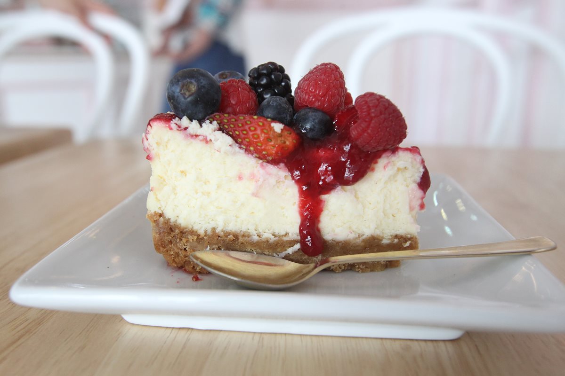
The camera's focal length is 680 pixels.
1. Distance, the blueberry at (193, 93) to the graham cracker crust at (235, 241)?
Somewhere around 2.3 in.
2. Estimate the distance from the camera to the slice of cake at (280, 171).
Roughly 10.0 in.
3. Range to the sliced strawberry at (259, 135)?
It's 9.7 in away.
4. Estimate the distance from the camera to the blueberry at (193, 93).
Estimated at 9.5 in.
